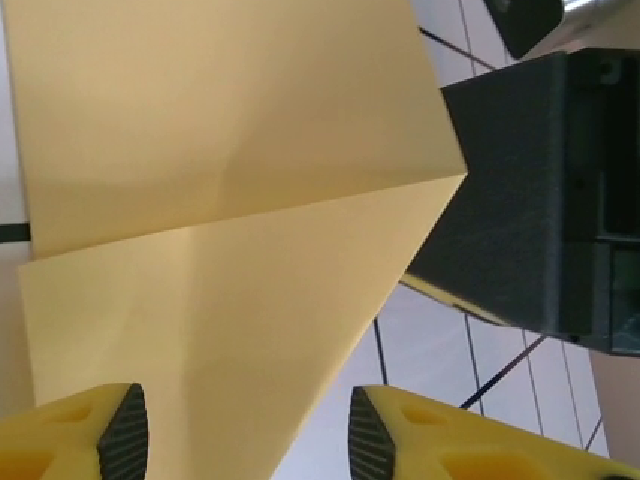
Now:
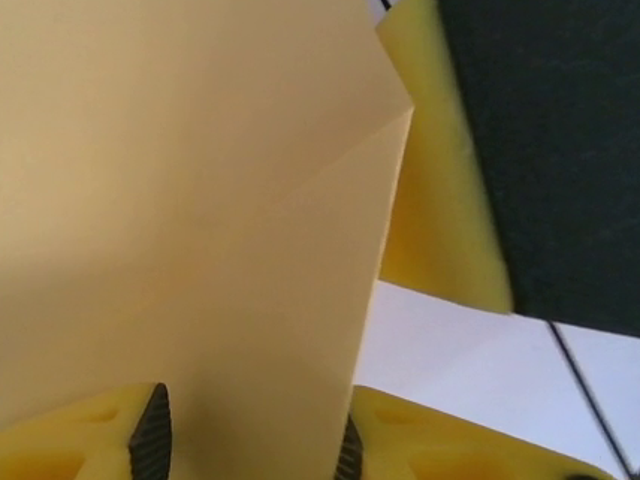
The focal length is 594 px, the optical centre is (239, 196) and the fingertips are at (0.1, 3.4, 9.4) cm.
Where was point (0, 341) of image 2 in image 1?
[51, 226]
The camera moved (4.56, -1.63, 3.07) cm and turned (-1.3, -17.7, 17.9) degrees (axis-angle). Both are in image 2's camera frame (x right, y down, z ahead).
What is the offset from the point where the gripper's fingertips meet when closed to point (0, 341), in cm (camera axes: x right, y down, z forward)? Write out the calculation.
Same point in image 1: (51, 226)
Lens distortion: small
With the camera's turn undone = (51, 226) rotated by (1.3, 17.7, -17.9) degrees = (253, 238)
Disparity in x = 253 - 0 = 253 px
Pixels from centre = 253 - 239 = 14 px
Depth = (focal length · move right - pixels from centre · move ahead) / disparity = (594 · 4.56 - 14 · 3.07) / 253 = (2708.64 - 42.98) / 253 = 2665.66 / 253 = 10.5 cm
Right of the camera = (x - centre x) · depth / focal length = (0 - 239) · 10.5 / 594 = -4.2 cm
Down from the camera = (y - centre y) · depth / focal length = (341 - 196) · 10.5 / 594 = 2.6 cm
Offset = (right, down, depth) - fingertips = (-4.2, 2.6, 10.5) - (0.1, 3.4, 9.4) = (-4.3, -0.8, 1.1) cm
If I closed now, would that point be between the fingertips? maybe
